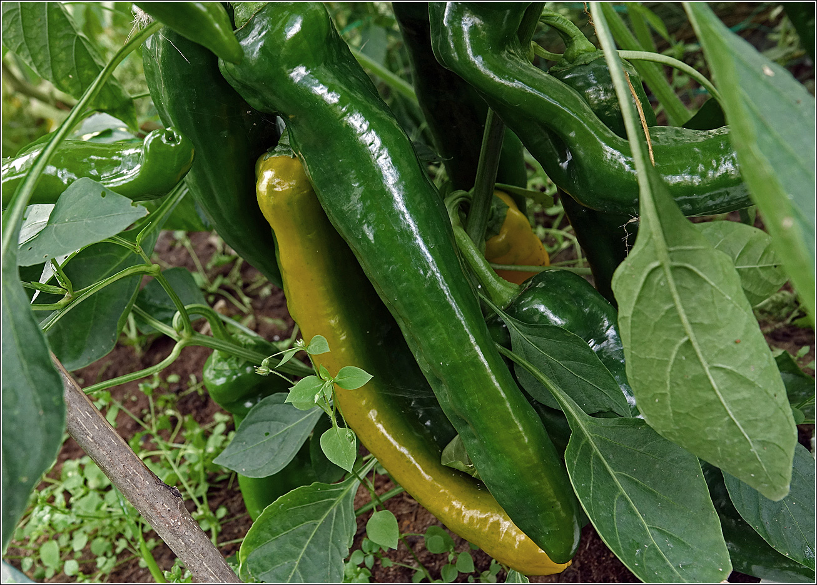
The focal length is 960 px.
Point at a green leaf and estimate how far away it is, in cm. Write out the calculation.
Location: (641, 494)
Edges: (507, 352), (715, 580)
Span in pixels = √((715 − 507)² + (580 − 352)²) = 309 px
Physical span ≈ 11.1 cm
Distance = focal length × physical span ÷ span in pixels = 960 × 11.1 ÷ 309 = 34.5 cm
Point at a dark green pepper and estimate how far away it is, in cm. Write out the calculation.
Location: (216, 141)
Edges: (167, 31), (277, 285)
Span in pixels = √((277 − 167)² + (285 − 31)²) = 277 px
Physical span ≈ 11.4 cm
Distance = focal length × physical span ÷ span in pixels = 960 × 11.4 ÷ 277 = 39.5 cm
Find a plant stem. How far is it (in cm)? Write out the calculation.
Location: (485, 179)
Edges: (477, 247), (495, 114)
Span in pixels = √((495 − 477)² + (247 − 114)²) = 134 px
Physical span ≈ 6.0 cm
Distance = focal length × physical span ÷ span in pixels = 960 × 6.0 ÷ 134 = 43.0 cm
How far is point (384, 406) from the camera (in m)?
0.413
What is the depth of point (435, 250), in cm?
35.4
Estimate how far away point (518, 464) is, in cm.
35.8
